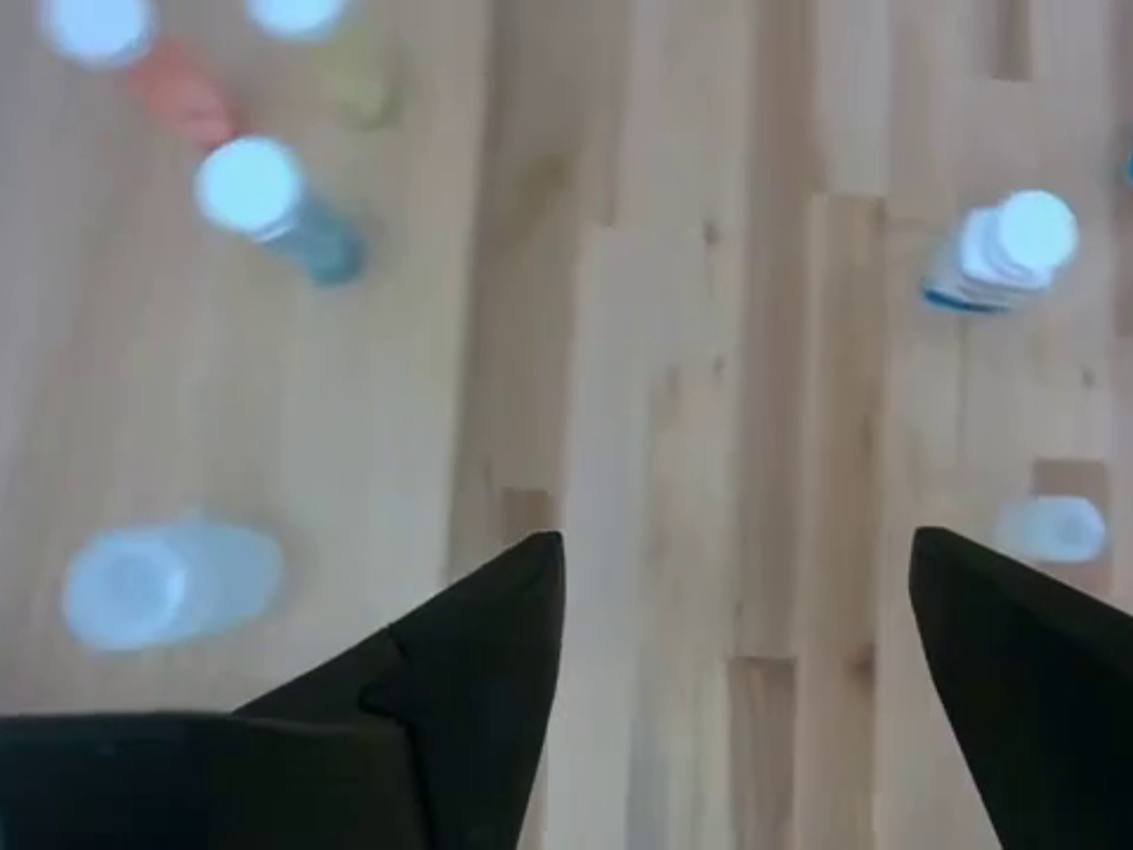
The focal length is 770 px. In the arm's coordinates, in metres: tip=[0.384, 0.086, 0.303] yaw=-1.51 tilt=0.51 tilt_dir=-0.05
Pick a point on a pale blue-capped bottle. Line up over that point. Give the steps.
Pale blue-capped bottle: pixel (260, 201)
Where the gripper would land: (656, 557)
Gap right in the picture: about -0.117 m
Gap up in the picture: about 0.097 m
Picture right, in the arm's axes = (cos(yaw), sin(yaw)) = (cos(-1.51), sin(-1.51)) = (0.061, -0.998)
Picture up, in the arm's axes = (-sin(yaw), cos(yaw)) = (0.998, 0.061)
Move = gap right * picture right + gap up * picture up = -0.117 * (0.061, -0.998) + 0.097 * (0.998, 0.061) = (0.090, 0.123) m
Goal = tip + move = (0.384, 0.086) + (0.090, 0.123) = (0.474, 0.209) m
Distance to move = sqrt(0.090^2 + 0.123^2) = 0.152 m
Lined up already (within 0.02 m)? 0.152 >= 0.02, so no
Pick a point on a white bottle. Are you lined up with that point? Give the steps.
White bottle: pixel (999, 260)
Where the gripper would land: (656, 557)
Gap right in the picture: about 0.162 m
Gap up in the picture: about 0.139 m
Picture right, in the arm's axes = (cos(yaw), sin(yaw)) = (cos(-1.51), sin(-1.51)) = (0.061, -0.998)
Picture up, in the arm's axes = (-sin(yaw), cos(yaw)) = (0.998, 0.061)
Move = gap right * picture right + gap up * picture up = 0.162 * (0.061, -0.998) + 0.139 * (0.998, 0.061) = (0.149, -0.153) m
Goal = tip + move = (0.384, 0.086) + (0.149, -0.153) = (0.533, -0.067) m
Distance to move = sqrt(0.149^2 + (-0.153)^2) = 0.214 m
Lined up (within 0.02 m)? 0.214 >= 0.02, so no
